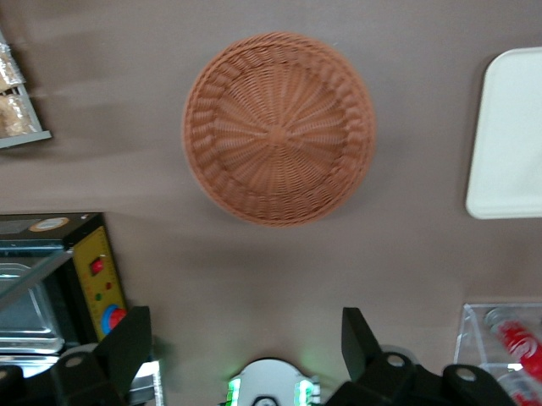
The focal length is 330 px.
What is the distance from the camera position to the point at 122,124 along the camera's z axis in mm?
569

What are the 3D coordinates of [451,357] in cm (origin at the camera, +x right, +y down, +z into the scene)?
(37.8, 31.8, 69.1)

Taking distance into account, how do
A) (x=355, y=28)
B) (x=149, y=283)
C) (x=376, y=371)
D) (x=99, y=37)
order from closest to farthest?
1. (x=376, y=371)
2. (x=355, y=28)
3. (x=99, y=37)
4. (x=149, y=283)

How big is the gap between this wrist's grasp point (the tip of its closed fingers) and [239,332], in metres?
0.597

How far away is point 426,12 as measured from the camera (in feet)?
1.545

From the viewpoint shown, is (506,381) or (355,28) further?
(506,381)

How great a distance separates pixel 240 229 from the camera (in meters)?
0.623

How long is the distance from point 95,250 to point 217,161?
283mm

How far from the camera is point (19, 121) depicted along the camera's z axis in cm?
53.3

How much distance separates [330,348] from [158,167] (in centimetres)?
51.6

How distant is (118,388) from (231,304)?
58.9 centimetres

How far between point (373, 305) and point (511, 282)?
0.258 m

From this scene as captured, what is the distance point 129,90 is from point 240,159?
0.718 ft

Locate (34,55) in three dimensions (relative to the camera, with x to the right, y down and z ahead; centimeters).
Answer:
(-39.3, -25.1, 53.9)

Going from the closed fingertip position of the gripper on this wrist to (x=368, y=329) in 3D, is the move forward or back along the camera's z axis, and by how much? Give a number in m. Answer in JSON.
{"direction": "back", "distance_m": 0.037}

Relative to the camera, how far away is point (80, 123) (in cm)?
57.4

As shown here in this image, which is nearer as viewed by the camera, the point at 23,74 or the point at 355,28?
the point at 355,28

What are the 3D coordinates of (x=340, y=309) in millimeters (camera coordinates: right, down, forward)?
(138, 210, 670)

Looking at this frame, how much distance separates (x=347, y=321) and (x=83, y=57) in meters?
0.601

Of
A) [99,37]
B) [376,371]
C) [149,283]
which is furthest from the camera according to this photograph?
[149,283]

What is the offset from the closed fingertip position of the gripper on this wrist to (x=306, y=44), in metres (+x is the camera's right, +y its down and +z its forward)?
(0.057, -0.276, 0.284)

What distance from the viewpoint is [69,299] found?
54.7cm

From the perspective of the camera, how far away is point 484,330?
0.649 meters

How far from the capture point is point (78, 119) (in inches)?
22.49

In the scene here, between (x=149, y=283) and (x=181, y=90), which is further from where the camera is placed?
(x=149, y=283)

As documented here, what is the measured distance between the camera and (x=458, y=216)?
0.577 m

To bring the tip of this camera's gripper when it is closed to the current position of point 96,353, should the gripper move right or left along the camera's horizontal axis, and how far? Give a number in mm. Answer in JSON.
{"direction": "left", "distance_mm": 49}
